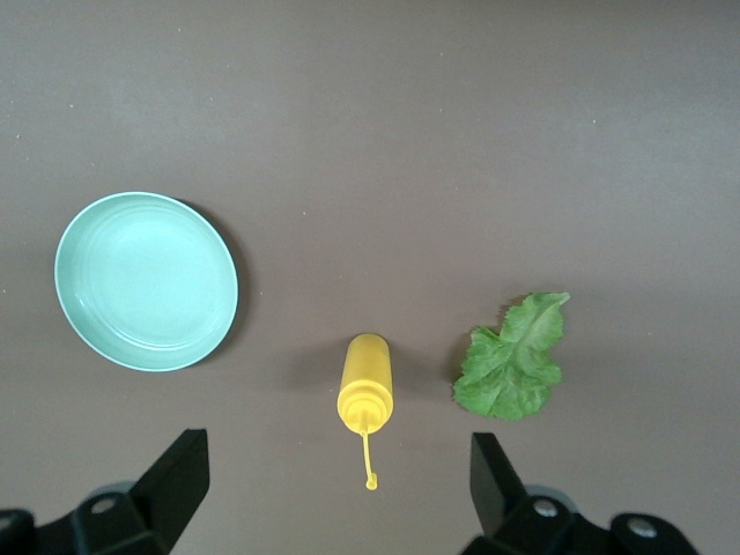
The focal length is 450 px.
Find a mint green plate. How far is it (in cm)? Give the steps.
Pixel: (145, 274)
Opposite edges: (79, 214), (213, 348)
Span in the image = √((213 − 79)² + (348 − 214)²) = 190 px
Actual span ≈ 19.7 cm
Depth = focal length × actual span ÷ span in the image = 450 × 19.7 ÷ 190 = 46.7 cm
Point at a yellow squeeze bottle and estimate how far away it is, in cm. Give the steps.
Pixel: (365, 392)
Opposite edges: (339, 412), (391, 412)
Span in the image = 391 − 339 = 52 px
Actual span ≈ 3.8 cm
Depth = focal length × actual span ÷ span in the image = 450 × 3.8 ÷ 52 = 32.9 cm
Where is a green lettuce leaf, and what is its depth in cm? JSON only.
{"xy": [510, 375], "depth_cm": 50.5}
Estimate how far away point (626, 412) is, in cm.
52.4
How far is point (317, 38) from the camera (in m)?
0.447
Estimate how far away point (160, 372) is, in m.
0.526
